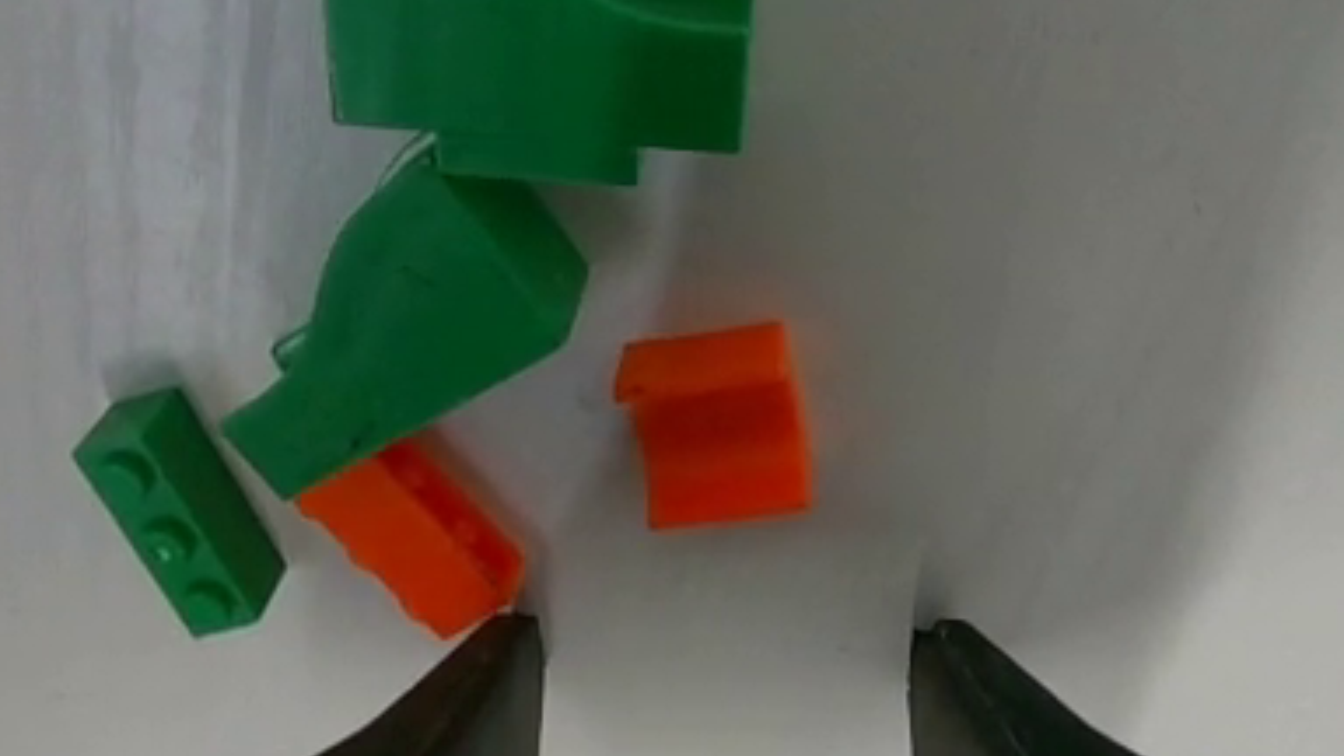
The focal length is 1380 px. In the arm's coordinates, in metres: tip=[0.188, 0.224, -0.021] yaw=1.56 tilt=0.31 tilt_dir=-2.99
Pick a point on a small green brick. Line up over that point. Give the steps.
Small green brick: pixel (148, 456)
Where the gripper would land: (720, 654)
Gap right in the picture ≈ -0.053 m
Gap up in the picture ≈ 0.028 m
Picture right, in the arm's axes = (cos(yaw), sin(yaw)) = (cos(1.56), sin(1.56)) = (0.011, 1.000)
Picture up, in the arm's axes = (-sin(yaw), cos(yaw)) = (-1.000, 0.011)
Move = gap right * picture right + gap up * picture up = -0.053 * (0.011, 1.000) + 0.028 * (-1.000, 0.011) = (-0.029, -0.053) m
New position = tip + move = (0.188, 0.224) + (-0.029, -0.053) = (0.159, 0.171) m
Distance to move = sqrt((-0.029)^2 + (-0.053)^2) = 0.060 m
Lined up before the move (within 0.02 m)? 0.060 >= 0.02, so no
